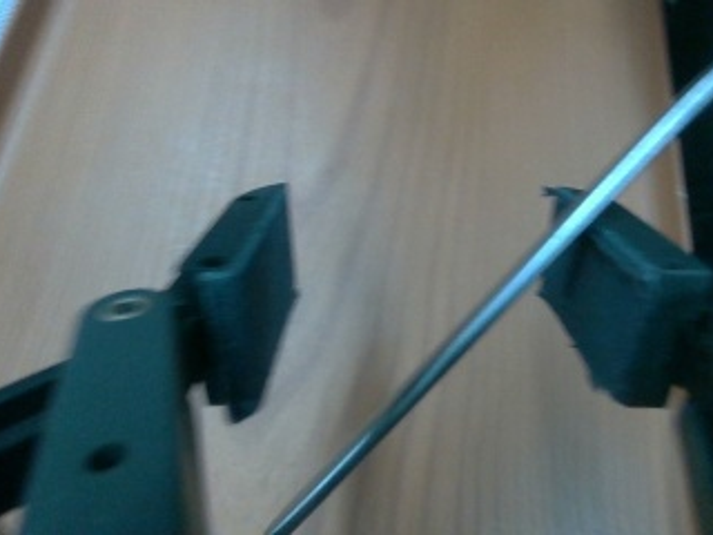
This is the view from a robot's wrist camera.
Pixel (373, 415) appears at a camera distance of 15.9 cm.
The z-distance from the camera to pixel (433, 190) is 18.5 cm.
Along the camera's viewing axis, pixel (337, 495) is 15.2 cm out.
Pixel (373, 415) and pixel (433, 190) are 8.6 cm apart.
Weighing pixel (391, 442) against pixel (647, 177) for camera distance, the nearer is pixel (391, 442).
For pixel (613, 306) versus pixel (52, 203), closer to the camera is pixel (613, 306).
